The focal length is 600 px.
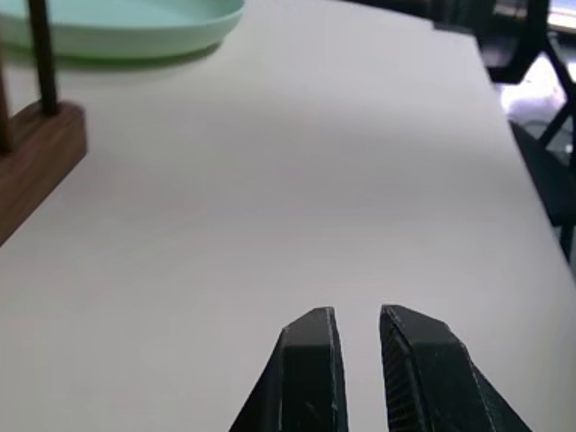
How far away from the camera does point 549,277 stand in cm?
24.0

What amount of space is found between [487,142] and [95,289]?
25.0 centimetres

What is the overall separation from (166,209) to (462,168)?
161 millimetres

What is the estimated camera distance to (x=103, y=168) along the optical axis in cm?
26.2

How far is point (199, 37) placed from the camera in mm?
385

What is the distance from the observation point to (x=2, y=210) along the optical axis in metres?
0.209

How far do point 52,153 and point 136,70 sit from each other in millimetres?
140

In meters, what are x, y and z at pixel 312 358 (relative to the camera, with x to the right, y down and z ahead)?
(0.003, 0.019, 0.077)

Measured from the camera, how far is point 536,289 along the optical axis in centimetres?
23.1

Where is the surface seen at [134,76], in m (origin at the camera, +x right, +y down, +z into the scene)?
(-0.089, -0.081, 0.358)

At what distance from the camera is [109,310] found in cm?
18.6

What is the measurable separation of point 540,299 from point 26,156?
0.204 m

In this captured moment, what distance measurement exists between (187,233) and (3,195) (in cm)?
6.5

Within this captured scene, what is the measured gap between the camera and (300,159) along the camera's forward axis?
0.296 m

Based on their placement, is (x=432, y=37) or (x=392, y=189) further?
(x=432, y=37)

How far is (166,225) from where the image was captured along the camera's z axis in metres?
0.230

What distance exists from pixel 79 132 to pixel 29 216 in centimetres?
5.3

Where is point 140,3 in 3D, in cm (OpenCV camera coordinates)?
(-11.3, -16.3, 47.8)

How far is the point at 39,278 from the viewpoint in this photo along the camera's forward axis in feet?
0.637
